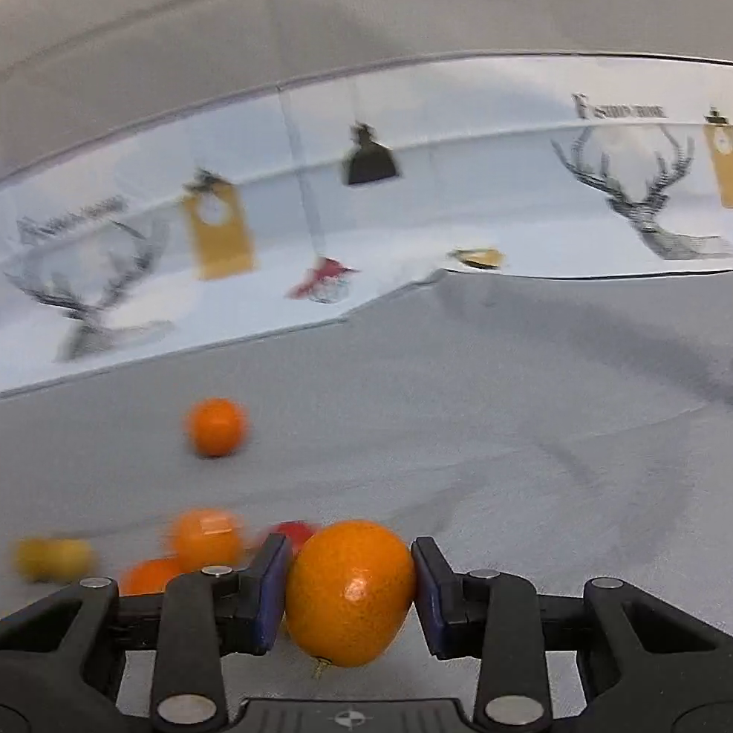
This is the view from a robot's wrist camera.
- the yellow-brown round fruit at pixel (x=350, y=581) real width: 2.8 cm.
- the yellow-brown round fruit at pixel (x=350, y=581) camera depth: 11.8 cm.
